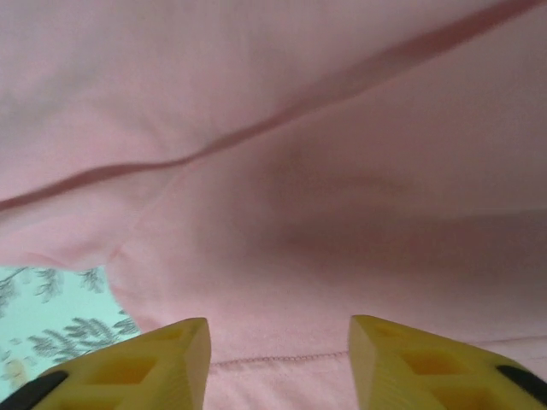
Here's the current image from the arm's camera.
Give the depth of the spot at pixel [35, 372] relative to the camera.
A) 163 mm B) 327 mm
Answer:
A
Estimate depth: the spot at pixel [334, 160].
A) 206 mm B) 121 mm
Answer:
B
The spot at pixel [229, 95] is how far from the camera?
A) 66 mm B) 241 mm C) 126 mm D) 462 mm
Answer:
C
Please give distance of the spot at pixel [449, 234] from the spot at pixel [422, 252].
Answer:
11 mm
depth from camera for the spot at pixel [273, 207]
A) 127 mm B) 221 mm C) 382 mm D) 73 mm
Answer:
A
Depth of the spot at pixel [255, 86] from the viewer?
A) 124 mm B) 189 mm
Answer:
A
